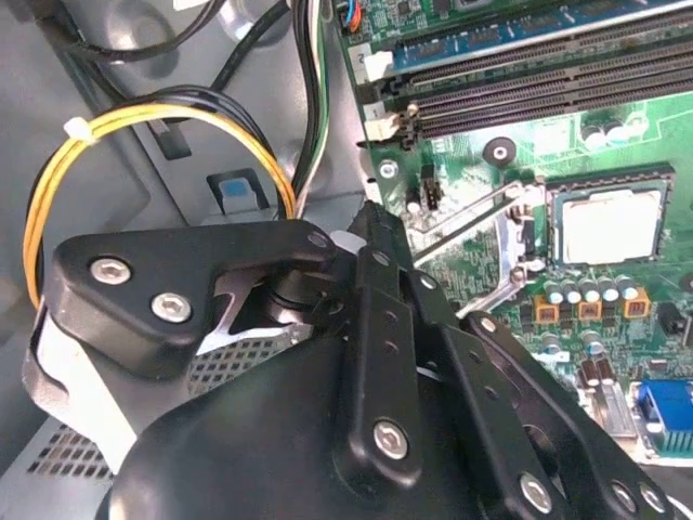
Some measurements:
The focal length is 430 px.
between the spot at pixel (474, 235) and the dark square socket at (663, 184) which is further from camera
the spot at pixel (474, 235)
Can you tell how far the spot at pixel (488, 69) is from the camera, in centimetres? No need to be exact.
15 centimetres
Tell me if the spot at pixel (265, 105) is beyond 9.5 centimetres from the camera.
yes
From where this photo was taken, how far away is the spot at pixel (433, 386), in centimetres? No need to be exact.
9 centimetres
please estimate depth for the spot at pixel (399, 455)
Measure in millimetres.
63 millimetres
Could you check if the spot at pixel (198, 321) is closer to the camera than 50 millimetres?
no
